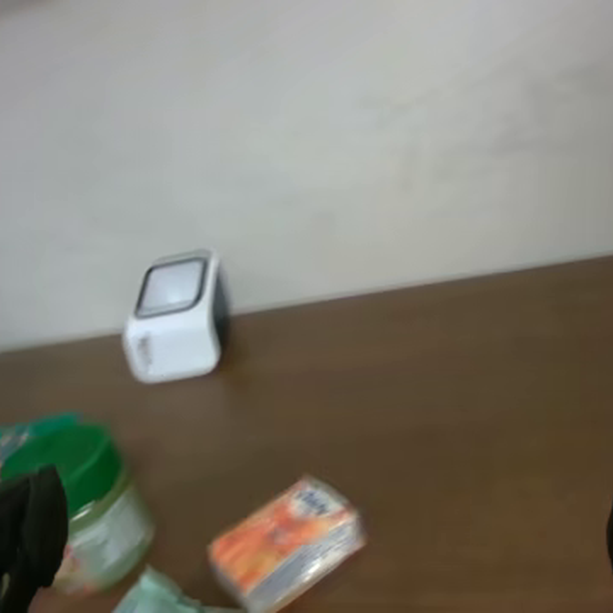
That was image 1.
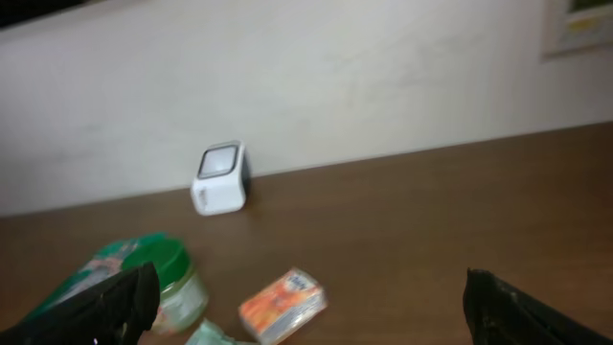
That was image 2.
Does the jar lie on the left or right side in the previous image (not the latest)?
Left
